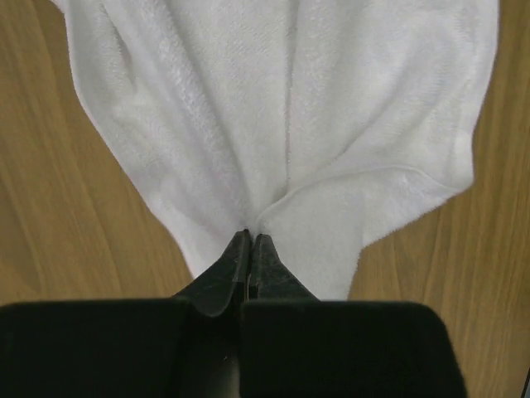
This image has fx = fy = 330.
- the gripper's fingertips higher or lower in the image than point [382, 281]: higher
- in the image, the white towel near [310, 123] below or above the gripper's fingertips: above
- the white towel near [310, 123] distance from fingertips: 7.5cm
